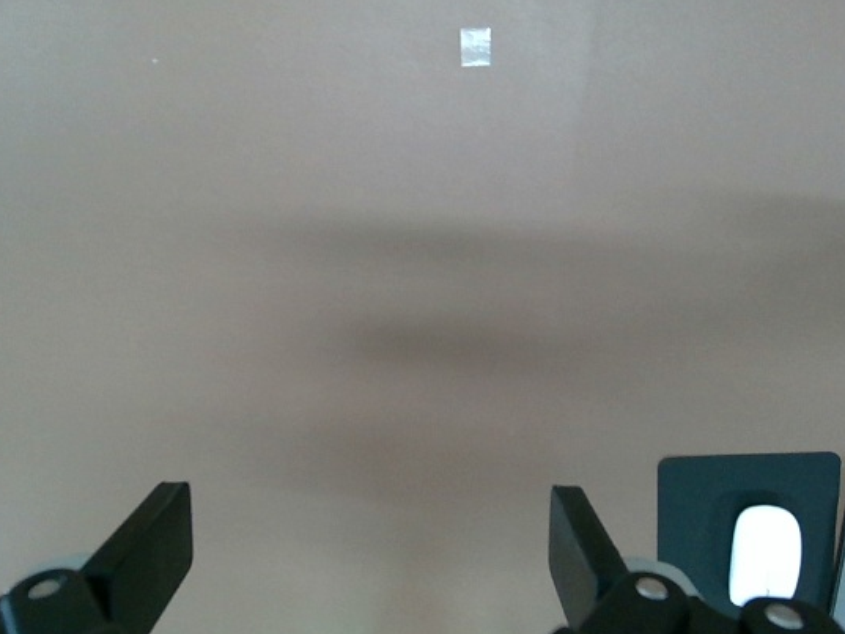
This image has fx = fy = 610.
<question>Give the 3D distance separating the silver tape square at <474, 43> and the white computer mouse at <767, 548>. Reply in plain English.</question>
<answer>roughly 53.5 cm</answer>
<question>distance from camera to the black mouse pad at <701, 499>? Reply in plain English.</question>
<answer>The camera is 57.7 cm from the black mouse pad at <701, 499>.</answer>
